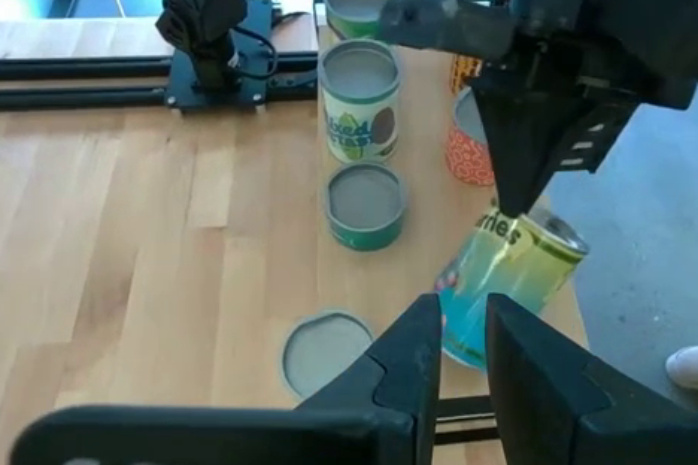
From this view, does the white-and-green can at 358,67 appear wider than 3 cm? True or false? true
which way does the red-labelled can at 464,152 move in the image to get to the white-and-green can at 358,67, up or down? up
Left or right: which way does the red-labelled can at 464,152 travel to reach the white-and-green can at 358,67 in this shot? left
